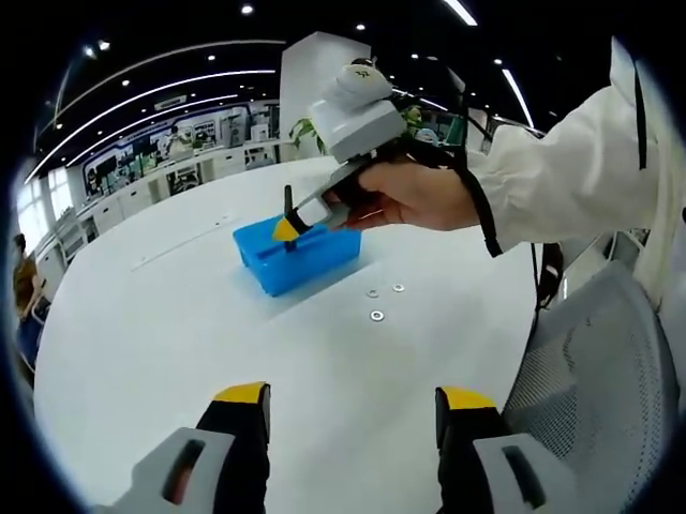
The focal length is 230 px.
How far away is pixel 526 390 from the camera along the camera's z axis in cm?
17.7

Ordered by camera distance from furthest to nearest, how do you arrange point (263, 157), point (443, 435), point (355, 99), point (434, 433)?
point (263, 157) → point (434, 433) → point (355, 99) → point (443, 435)

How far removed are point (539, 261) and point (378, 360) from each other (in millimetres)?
444

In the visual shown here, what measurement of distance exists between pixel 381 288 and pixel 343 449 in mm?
201

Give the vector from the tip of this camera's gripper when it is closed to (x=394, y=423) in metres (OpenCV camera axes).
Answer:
(0.030, 0.067, 0.045)

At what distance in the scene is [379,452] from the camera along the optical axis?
0.139 meters

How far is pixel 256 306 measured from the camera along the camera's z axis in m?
0.259

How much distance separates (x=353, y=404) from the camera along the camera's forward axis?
17.4cm

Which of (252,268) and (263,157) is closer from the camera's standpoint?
(252,268)

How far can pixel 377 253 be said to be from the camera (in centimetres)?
36.2

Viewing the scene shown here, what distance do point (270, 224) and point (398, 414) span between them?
1.027ft

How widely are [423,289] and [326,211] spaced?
0.177 metres

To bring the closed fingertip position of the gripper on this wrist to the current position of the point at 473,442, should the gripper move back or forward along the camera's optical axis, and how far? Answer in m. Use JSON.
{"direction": "back", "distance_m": 0.060}

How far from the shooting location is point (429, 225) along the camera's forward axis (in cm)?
19.5

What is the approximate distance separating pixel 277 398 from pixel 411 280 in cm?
22.9

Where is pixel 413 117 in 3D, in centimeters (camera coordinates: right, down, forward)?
(18.1, -49.4, 56.2)

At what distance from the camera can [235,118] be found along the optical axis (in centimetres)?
382.4

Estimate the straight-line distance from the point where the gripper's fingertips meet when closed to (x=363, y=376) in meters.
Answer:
0.089

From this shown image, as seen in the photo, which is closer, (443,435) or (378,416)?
(443,435)

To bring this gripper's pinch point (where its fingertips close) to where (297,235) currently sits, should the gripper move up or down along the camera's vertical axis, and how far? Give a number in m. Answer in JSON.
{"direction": "up", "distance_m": 0.100}

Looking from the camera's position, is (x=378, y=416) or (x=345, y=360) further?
(x=345, y=360)

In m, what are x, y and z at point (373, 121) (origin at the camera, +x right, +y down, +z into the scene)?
(0.013, -0.112, 0.136)

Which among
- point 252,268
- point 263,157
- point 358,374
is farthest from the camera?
point 263,157

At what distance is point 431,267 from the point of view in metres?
0.339

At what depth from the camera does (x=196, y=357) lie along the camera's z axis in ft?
0.630

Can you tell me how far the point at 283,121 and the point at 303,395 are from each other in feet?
11.351

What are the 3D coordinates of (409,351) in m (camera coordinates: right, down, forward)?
(0.057, 0.079, 0.220)
